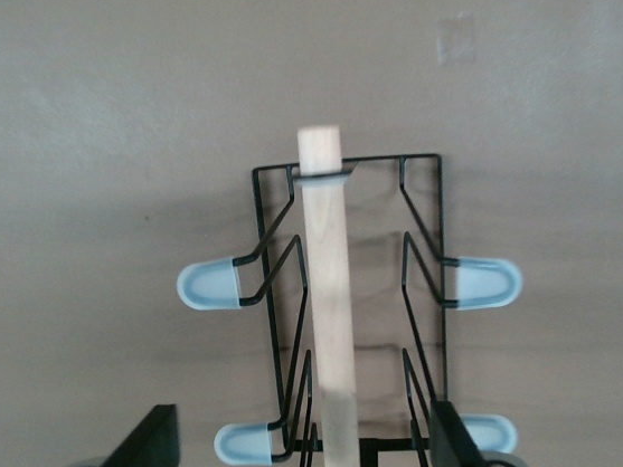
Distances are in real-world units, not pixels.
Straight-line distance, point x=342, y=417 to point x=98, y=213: 259 mm.
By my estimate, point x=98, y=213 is 337 mm from the camera.
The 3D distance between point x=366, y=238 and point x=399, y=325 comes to 72 mm.
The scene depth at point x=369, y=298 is 322 mm.
